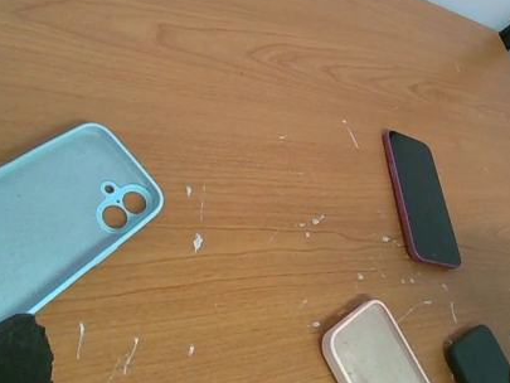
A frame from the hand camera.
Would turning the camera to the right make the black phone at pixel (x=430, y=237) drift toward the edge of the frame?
no

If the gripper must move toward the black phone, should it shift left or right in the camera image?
right

